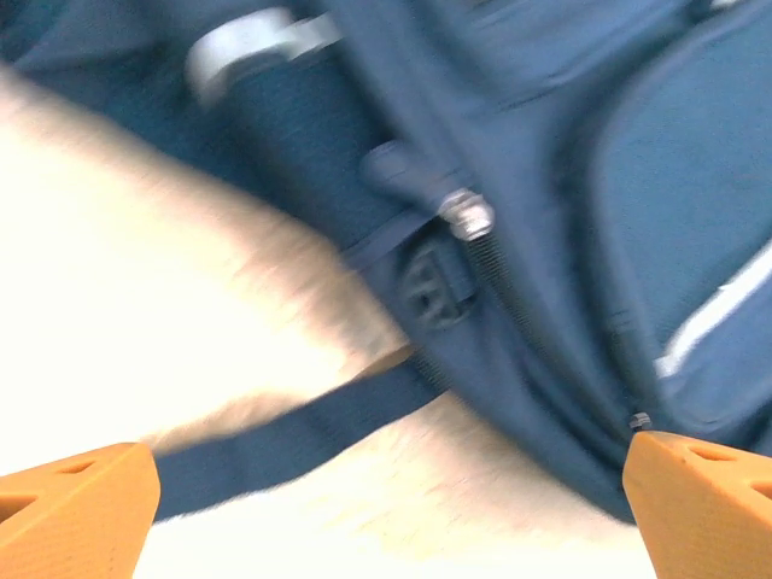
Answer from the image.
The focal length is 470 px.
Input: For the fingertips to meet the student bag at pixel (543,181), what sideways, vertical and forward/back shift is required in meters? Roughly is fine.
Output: 0.06 m to the right; 0.03 m up; 0.10 m forward
